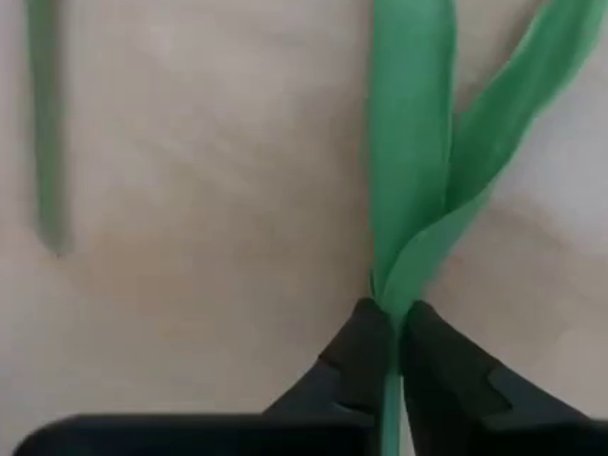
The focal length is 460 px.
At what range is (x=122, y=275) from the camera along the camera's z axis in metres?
0.10

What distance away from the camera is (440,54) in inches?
3.60

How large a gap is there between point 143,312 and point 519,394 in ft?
0.26

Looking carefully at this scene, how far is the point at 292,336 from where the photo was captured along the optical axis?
106 mm

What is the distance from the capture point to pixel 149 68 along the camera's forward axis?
3.75 inches

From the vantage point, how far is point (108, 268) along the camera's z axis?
10.3cm

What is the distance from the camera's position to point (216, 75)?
0.10m

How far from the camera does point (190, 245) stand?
10.2 centimetres

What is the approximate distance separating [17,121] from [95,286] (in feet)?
0.12

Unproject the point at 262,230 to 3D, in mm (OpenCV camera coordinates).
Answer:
(-9, 1, 101)

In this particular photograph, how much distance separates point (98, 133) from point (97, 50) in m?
0.02

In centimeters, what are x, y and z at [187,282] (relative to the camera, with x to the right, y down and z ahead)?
(-2.5, 1.2, 10.4)

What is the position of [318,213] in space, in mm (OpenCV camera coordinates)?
(3, -3, 101)

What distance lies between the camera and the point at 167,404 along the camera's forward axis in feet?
0.36

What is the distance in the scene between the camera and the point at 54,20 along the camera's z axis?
0.09 m

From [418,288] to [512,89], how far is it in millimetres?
47

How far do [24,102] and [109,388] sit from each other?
64mm

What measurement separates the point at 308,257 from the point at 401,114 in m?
0.04
